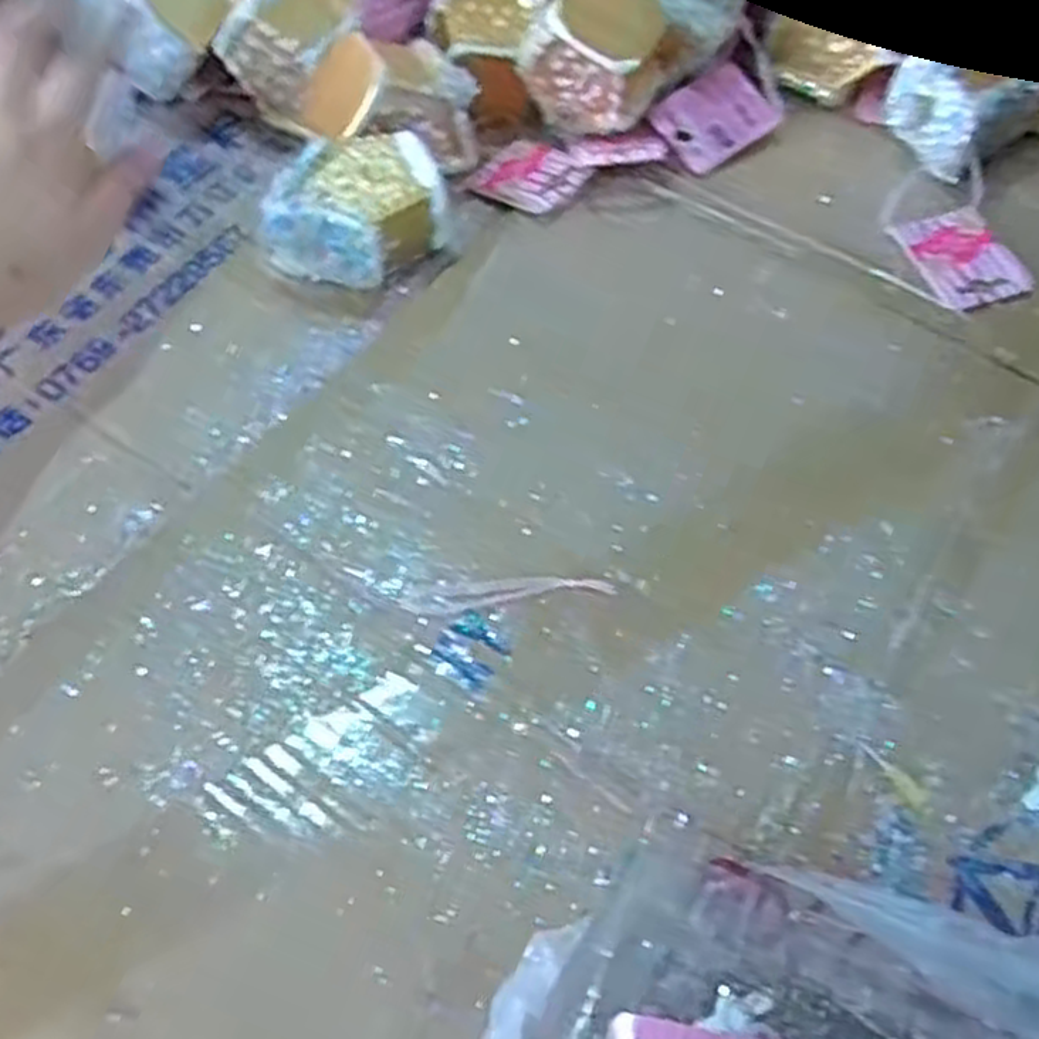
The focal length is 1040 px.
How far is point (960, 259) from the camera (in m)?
0.511
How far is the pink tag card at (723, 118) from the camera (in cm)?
55.4
